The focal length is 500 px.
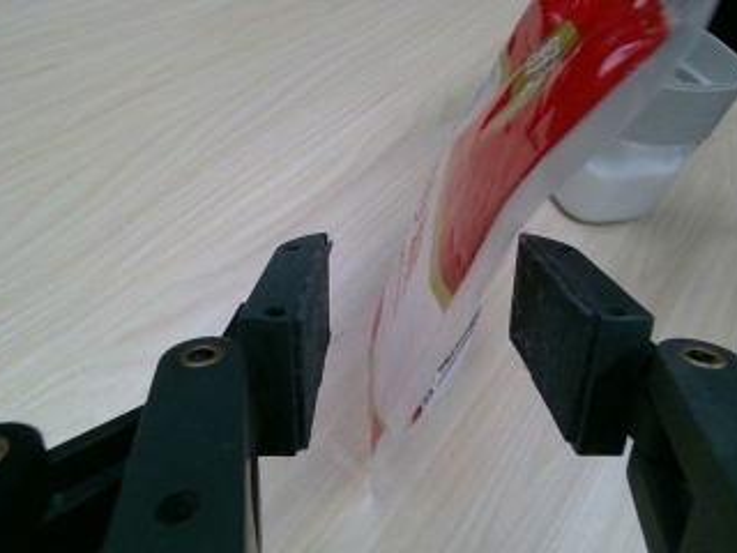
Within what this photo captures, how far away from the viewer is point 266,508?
0.673 ft

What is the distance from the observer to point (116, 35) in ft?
1.330

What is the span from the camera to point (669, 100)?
24.6 centimetres

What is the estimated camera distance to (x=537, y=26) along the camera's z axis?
13.2cm

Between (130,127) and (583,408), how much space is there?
0.345 metres

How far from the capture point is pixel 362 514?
206 millimetres

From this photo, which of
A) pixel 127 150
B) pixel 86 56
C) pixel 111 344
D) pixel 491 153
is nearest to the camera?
pixel 491 153

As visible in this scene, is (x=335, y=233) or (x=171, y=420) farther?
(x=335, y=233)

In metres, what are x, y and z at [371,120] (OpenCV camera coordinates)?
(0.003, -0.115, 0.369)

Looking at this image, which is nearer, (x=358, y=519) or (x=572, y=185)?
(x=358, y=519)

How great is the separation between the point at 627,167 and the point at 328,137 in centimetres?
19.5

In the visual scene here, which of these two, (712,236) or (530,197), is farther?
(712,236)

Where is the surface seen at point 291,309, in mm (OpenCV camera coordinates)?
(-12, 5, 82)

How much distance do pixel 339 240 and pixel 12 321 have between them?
0.168m

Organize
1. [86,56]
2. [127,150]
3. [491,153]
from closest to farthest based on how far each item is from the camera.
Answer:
[491,153] → [127,150] → [86,56]

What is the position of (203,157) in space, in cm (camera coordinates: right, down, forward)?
(-10.6, -7.7, 32.8)

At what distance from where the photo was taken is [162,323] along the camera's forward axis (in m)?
0.253

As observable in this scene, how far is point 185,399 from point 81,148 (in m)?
0.317

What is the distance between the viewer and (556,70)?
0.098m

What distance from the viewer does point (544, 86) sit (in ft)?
0.317

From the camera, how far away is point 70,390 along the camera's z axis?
0.228 meters

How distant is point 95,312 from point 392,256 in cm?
15.7

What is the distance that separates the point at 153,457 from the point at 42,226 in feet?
0.911
